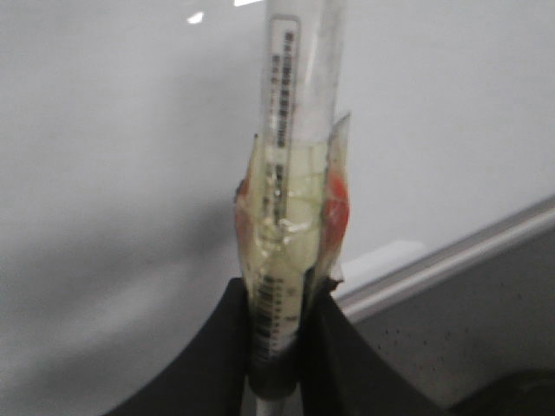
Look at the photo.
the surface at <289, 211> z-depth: 0.087 m
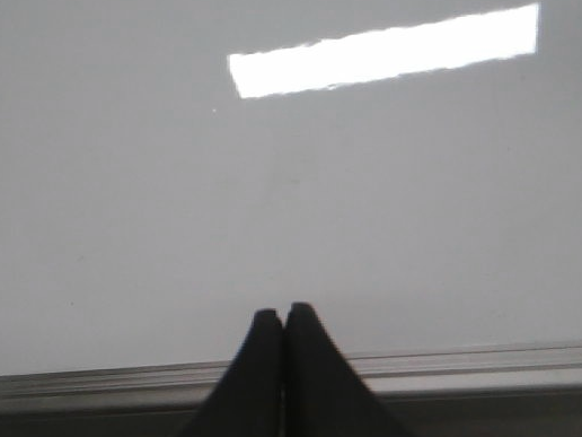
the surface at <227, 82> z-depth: 0.291 m
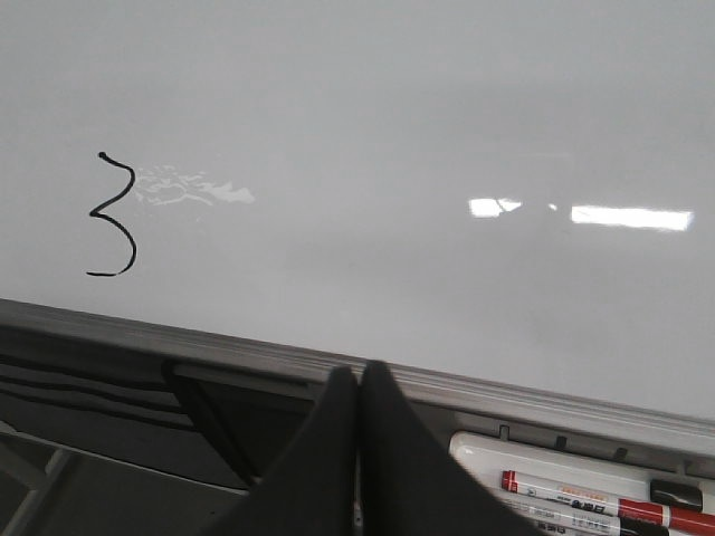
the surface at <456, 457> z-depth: 0.428 m
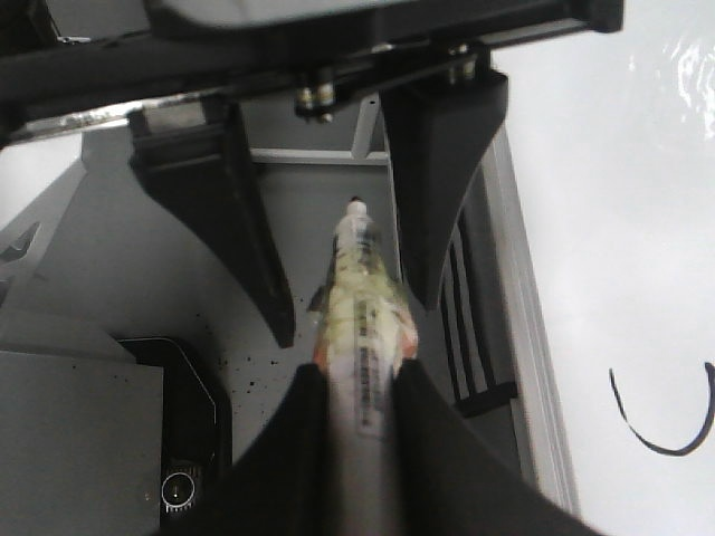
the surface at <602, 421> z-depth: 0.260 m
